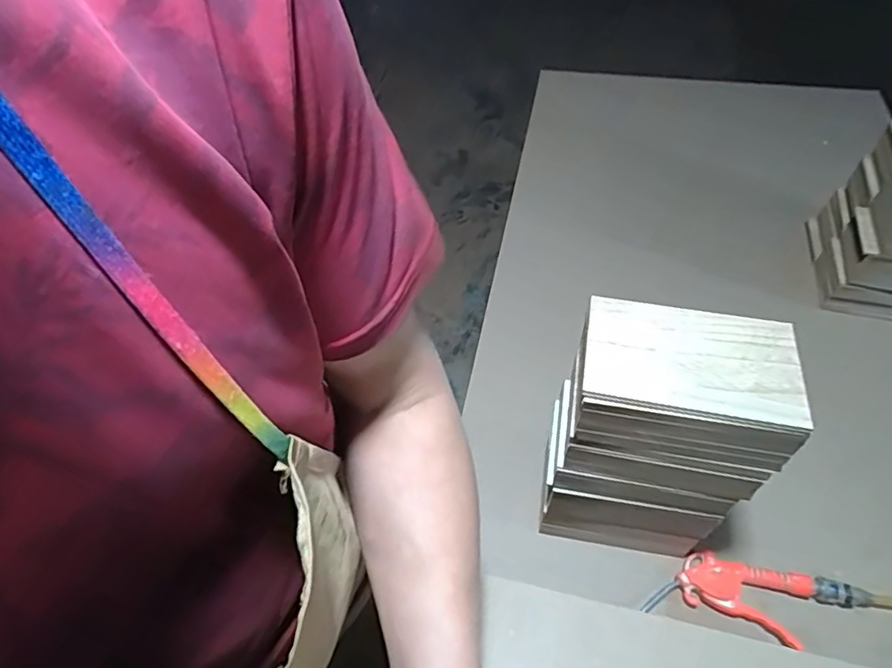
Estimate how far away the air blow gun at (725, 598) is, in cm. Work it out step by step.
Endpoints: (690, 554), (891, 604)
True span ≈ 21.9 cm
Span in pixels = √((891 - 690)² + (604 - 554)²) = 207 px
Focal length ≈ 540 px
Depth = focal length × true span / span in pixels = 540 × 21.9 / 207 = 57.1 cm
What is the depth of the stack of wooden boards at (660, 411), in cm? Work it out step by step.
Endpoints: (551, 426), (812, 426)
True span ≈ 25.3 cm
Span in pixels = 812 - 551 = 261 px
Depth = focal length × true span / span in pixels = 540 × 25.3 / 261 = 52.3 cm
